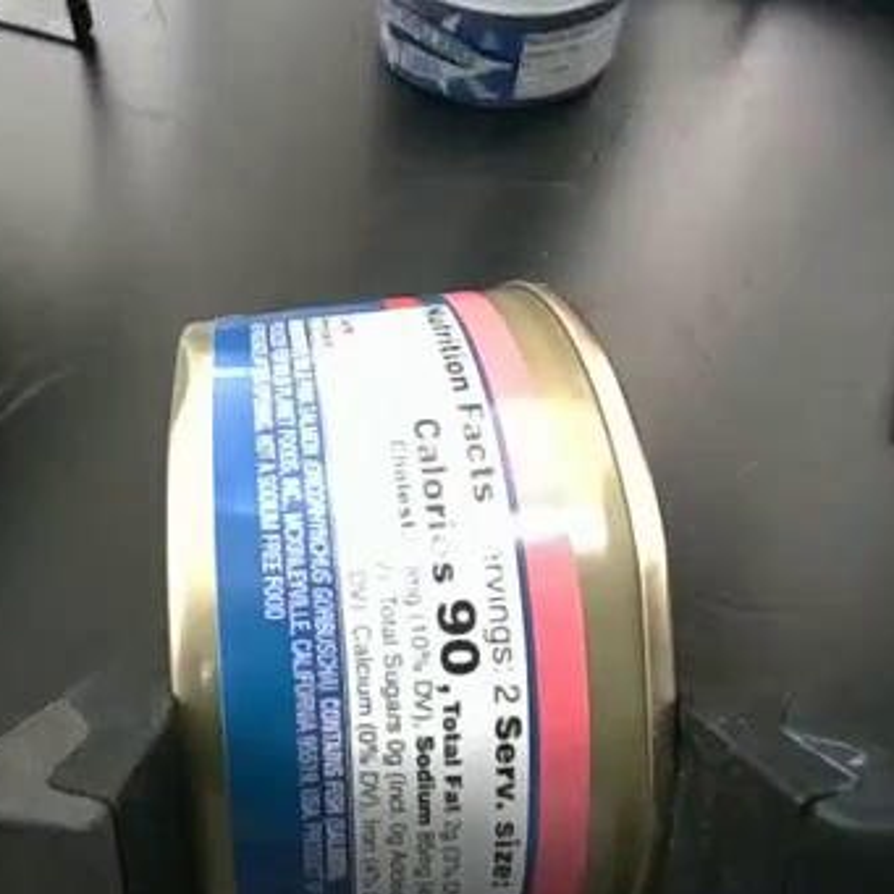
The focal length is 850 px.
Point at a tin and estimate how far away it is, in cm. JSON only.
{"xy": [418, 546], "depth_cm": 7.5}
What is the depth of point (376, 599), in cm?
7.3
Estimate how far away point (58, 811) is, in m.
0.055
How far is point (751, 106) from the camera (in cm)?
28.1
